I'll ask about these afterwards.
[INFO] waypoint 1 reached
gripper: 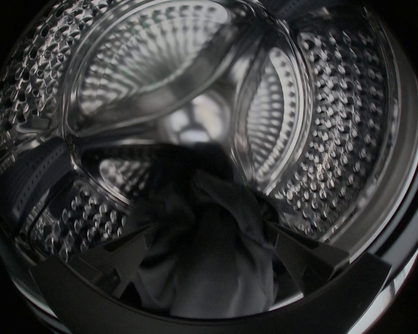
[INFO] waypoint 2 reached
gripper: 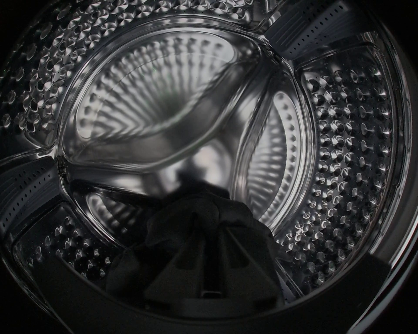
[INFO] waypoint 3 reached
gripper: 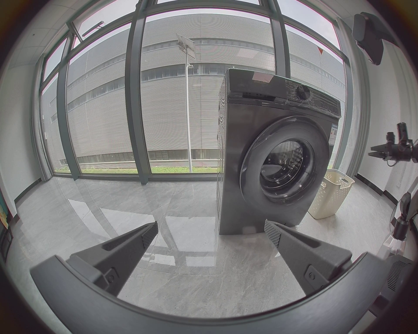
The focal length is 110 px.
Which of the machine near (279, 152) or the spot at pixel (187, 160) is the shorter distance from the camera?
The nearer one is the machine near (279, 152).
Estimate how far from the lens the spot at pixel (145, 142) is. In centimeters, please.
Close to 114.4 cm.
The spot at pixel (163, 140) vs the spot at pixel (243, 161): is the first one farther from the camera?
Yes.
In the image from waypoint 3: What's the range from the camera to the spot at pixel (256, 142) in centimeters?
About 39.3 cm.
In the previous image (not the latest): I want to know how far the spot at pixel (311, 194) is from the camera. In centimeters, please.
Around 19.3 cm.
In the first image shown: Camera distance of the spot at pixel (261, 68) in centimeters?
Its depth is about 12.9 cm.
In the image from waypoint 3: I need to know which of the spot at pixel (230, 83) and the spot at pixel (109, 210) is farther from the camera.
The spot at pixel (109, 210), by depth.
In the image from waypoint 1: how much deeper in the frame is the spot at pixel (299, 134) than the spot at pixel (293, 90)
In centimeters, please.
4.3 cm more distance.
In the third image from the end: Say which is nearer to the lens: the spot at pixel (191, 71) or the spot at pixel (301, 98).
That would be the spot at pixel (191, 71).
